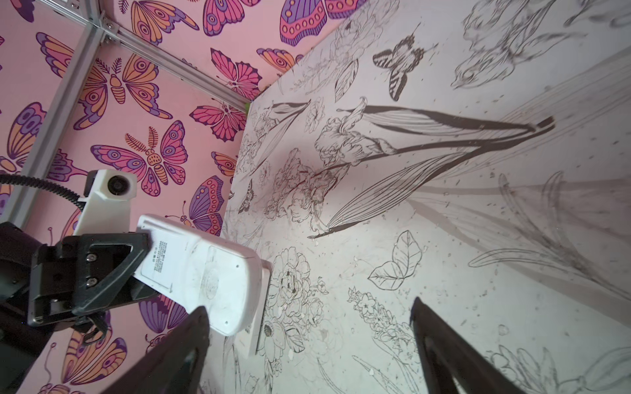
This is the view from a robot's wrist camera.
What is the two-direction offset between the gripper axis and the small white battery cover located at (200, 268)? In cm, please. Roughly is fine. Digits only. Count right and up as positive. -8, -4
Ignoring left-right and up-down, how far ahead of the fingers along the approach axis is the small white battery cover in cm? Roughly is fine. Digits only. 6
